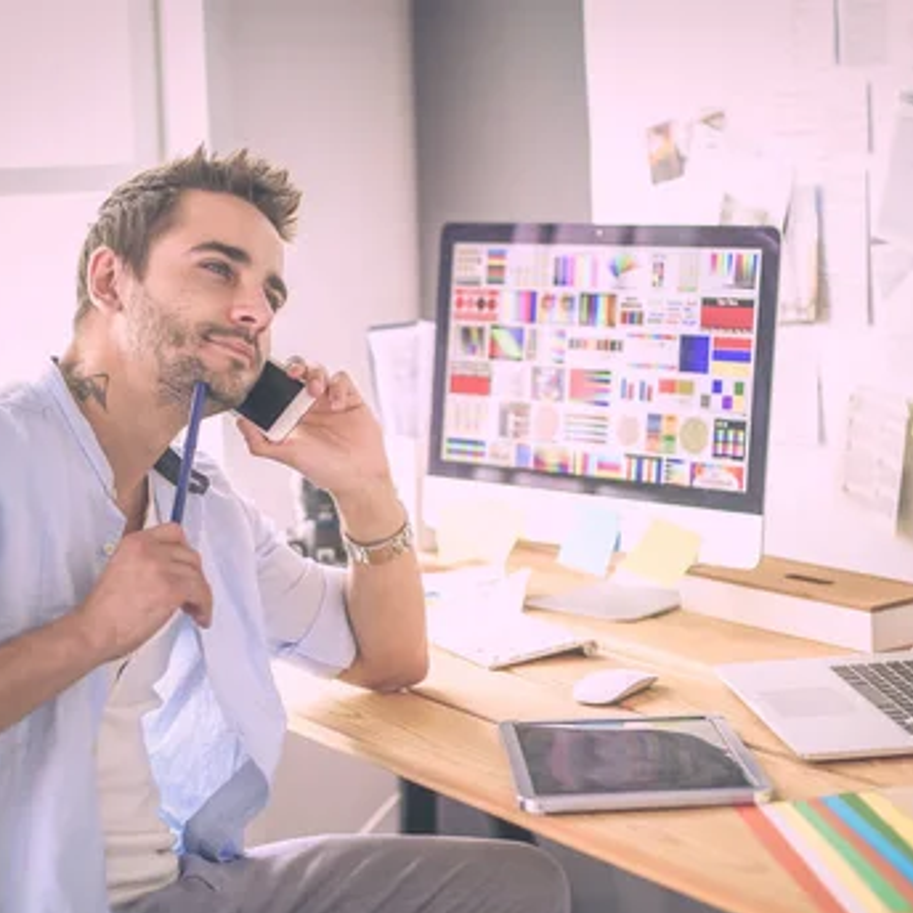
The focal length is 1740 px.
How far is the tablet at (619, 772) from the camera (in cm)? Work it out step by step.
Edges: (510, 768), (754, 760)
Real span ≈ 24.1 cm
Span in pixels = sqrt((754 - 510)^2 + (768 - 760)^2) = 244 px
Distance = focal length * real span / span in pixels = 1740 * 24.1 / 244 = 171.9 cm
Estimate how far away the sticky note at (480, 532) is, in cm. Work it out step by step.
Edges: (437, 529), (522, 529)
Real span ≈ 11.8 cm
Span in pixels = 522 - 437 = 85 px
Distance = focal length * real span / span in pixels = 1740 * 11.8 / 85 = 241.6 cm
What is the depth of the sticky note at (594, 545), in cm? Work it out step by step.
Edges: (605, 505), (579, 571)
Real span ≈ 9.6 cm
Span in pixels = sqrt((605 - 579)^2 + (571 - 505)^2) = 71 px
Distance = focal length * real span / span in pixels = 1740 * 9.6 / 71 = 235.3 cm
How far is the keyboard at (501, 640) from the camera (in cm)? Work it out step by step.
Edges: (430, 639), (594, 644)
Real span ≈ 20.8 cm
Span in pixels = sqrt((594 - 430)^2 + (644 - 639)^2) = 164 px
Distance = focal length * real span / span in pixels = 1740 * 20.8 / 164 = 220.7 cm
